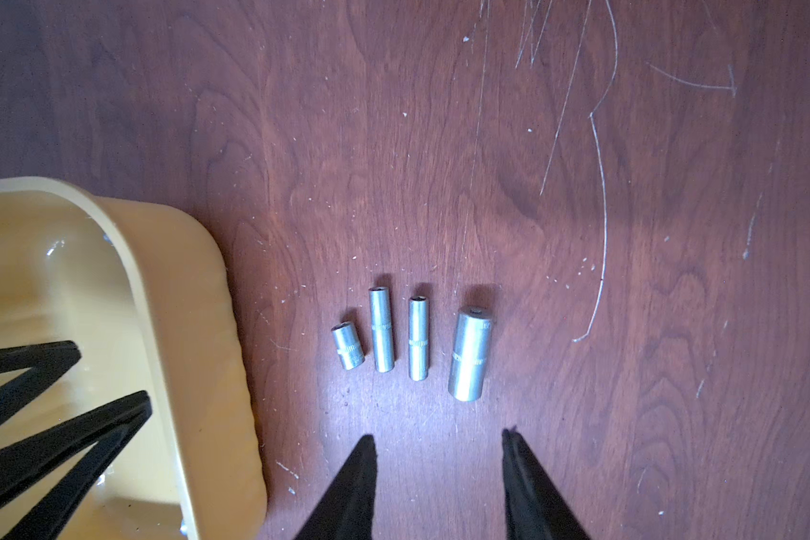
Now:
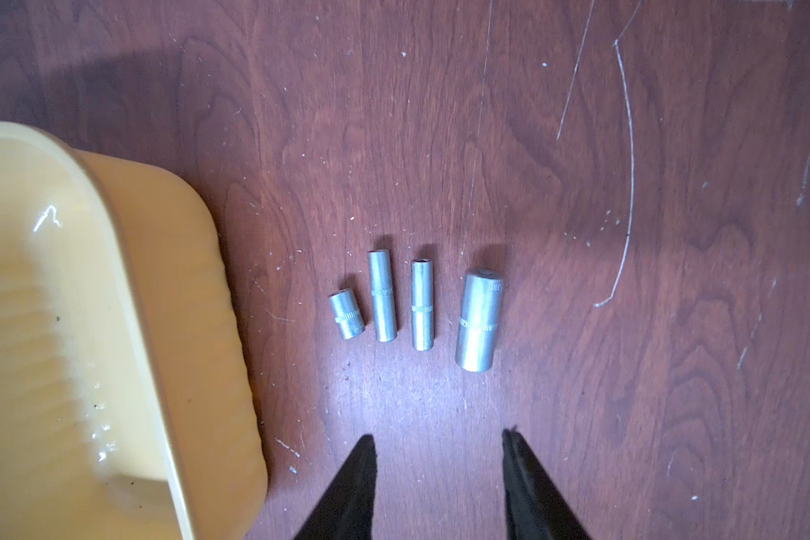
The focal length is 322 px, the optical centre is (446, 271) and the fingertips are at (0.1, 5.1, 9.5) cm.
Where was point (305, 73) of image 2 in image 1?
[314, 126]
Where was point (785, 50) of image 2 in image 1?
[731, 130]
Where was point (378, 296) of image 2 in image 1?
[378, 330]
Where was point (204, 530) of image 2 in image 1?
out of view
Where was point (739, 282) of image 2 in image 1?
[697, 322]
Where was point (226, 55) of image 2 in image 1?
[239, 106]
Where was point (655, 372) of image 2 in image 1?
[626, 401]
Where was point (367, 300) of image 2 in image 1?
[367, 333]
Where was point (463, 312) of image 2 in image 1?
[455, 347]
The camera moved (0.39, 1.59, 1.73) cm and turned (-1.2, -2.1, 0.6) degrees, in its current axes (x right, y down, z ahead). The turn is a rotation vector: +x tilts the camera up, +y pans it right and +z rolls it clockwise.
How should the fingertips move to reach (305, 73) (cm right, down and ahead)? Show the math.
Same point in image 1: (314, 126)
Lens distortion: small
Corrected for the turn = (314, 126) rotated by (1.2, 2.1, -0.6) degrees = (325, 121)
Shift in y = 121 − 73 = 48 px
Pixels from centre = 121 − 271 = -150 px
Depth = (focal length × move down − pixels from centre × move ahead) ÷ shift = (322 × 1.59 − (-150) × 1.73) ÷ 48 = (511.98 − (-259.5)) ÷ 48 = 771.48 ÷ 48 = 16.1 cm
Right of the camera ≈ -7.0 cm
Down from the camera ≈ -9.2 cm
Offset = (right, down, depth) − fingertips = (-7.0, -9.2, 16.1) − (0.1, 5.1, 9.5) = (-7.1, -14.3, 6.6) cm
Between the fingers? no
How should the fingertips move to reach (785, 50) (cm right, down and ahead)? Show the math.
Same point in image 1: (731, 130)
Lens distortion: small
Corrected for the turn = (731, 130) rotated by (1.2, 2.1, -0.6) degrees = (754, 114)
Shift in y = 114 − 50 = 64 px
Pixels from centre = 114 − 271 = -157 px
Depth = (focal length × move down − pixels from centre × move ahead) ÷ shift = (322 × 1.59 − (-157) × 1.73) ÷ 64 = (511.98 − (-271.61)) ÷ 64 = 783.59 ÷ 64 = 12.2 cm
Right of the camera ≈ 12.9 cm
Down from the camera ≈ -7.8 cm
Offset = (right, down, depth) − fingertips = (12.9, -7.8, 12.2) − (0.1, 5.1, 9.5) = (12.8, -12.9, 2.7) cm
Between the fingers? no
